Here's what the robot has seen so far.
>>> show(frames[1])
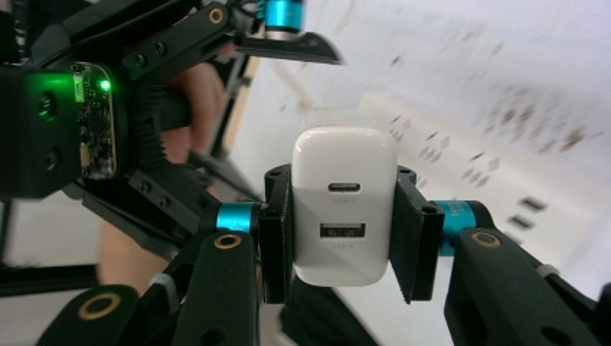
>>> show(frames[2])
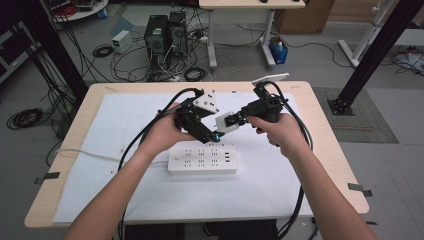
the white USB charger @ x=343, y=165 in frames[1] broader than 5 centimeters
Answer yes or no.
No
